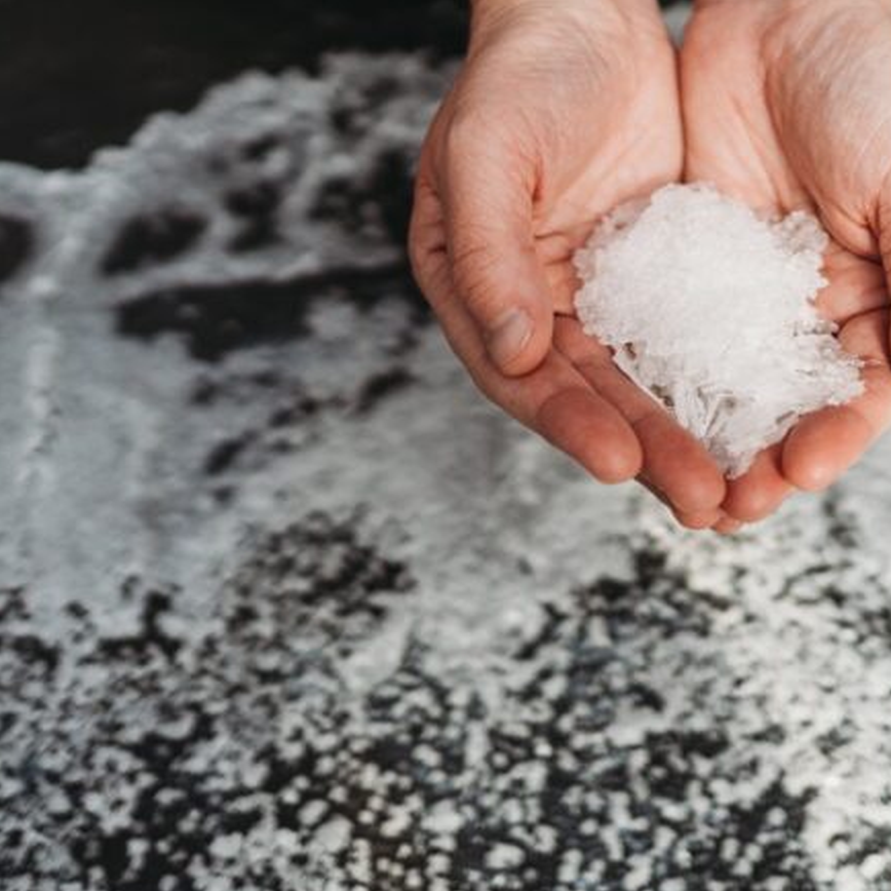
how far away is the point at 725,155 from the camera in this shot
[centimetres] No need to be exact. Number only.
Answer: 58
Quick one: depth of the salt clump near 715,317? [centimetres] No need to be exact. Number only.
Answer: 53
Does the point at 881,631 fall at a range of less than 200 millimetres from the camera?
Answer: Nope.
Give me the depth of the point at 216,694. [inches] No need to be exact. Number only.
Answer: 21
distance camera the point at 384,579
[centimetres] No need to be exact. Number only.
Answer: 56
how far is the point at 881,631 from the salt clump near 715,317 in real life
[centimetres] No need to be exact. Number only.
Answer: 11
